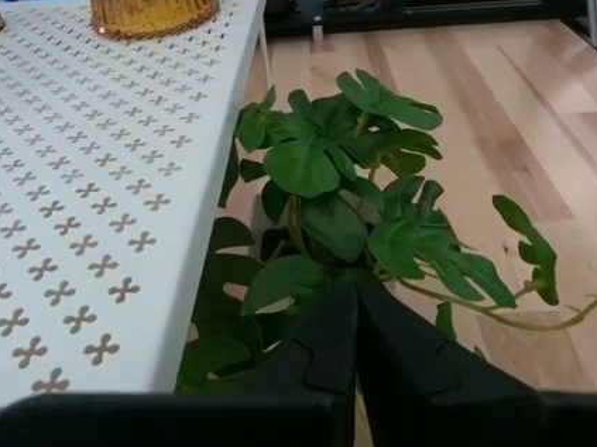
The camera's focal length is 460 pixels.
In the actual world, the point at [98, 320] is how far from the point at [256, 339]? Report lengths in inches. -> About 2.4 inches
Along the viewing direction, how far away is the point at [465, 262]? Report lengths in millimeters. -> About 161 millimeters
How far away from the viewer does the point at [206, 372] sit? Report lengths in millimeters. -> About 152 millimeters
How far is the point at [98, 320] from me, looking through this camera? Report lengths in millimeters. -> About 108 millimeters
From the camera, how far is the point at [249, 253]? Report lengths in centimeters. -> About 17.0 centimeters
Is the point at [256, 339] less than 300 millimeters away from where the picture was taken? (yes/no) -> Yes
